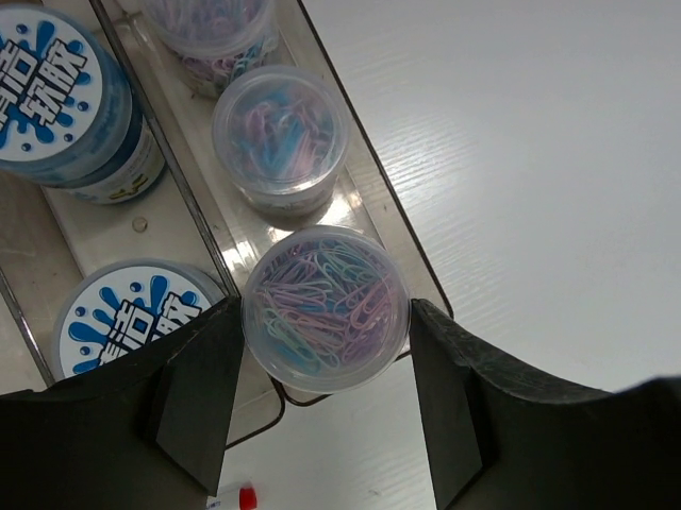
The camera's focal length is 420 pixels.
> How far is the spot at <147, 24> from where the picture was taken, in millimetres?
Close to 228 millimetres.
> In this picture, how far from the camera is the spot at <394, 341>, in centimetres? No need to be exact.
Depth: 14 centimetres.
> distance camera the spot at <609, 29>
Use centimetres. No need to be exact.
The depth is 25 centimetres.
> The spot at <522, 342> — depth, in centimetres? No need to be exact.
Roughly 24 centimetres.
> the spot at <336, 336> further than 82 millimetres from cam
Yes.
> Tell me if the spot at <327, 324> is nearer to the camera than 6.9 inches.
Yes.
